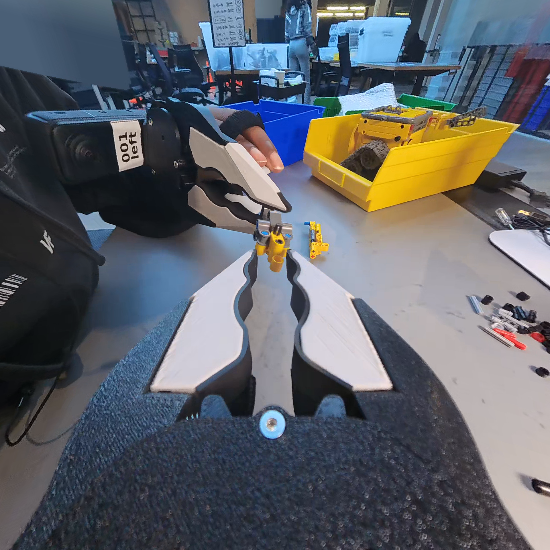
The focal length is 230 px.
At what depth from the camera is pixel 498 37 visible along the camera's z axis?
3.385m

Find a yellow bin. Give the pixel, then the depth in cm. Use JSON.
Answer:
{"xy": [416, 184], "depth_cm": 38.4}

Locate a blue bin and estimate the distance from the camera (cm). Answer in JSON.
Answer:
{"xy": [285, 125], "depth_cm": 47.9}

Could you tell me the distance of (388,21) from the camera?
116.19 inches

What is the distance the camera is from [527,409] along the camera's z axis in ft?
0.567

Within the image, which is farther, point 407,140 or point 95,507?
point 407,140

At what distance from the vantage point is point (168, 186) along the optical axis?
0.731 feet

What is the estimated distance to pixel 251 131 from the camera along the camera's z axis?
20.8 centimetres

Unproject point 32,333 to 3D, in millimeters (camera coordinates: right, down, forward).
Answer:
(-196, 47, 186)

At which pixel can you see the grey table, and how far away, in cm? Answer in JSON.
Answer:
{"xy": [387, 282], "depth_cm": 27.0}

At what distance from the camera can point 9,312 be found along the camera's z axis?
17.0 centimetres

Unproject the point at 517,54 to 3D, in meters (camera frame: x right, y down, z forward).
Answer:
(3.438, -3.133, 3.276)

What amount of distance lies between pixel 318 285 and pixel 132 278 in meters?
0.264

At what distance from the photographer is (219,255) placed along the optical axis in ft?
1.028

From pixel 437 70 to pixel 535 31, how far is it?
201.8 centimetres

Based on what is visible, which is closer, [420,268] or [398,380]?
[398,380]

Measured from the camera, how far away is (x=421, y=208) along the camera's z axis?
396 mm

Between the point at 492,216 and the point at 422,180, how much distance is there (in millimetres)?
126

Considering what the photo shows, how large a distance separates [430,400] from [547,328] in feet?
0.881

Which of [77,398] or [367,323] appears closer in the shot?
[367,323]
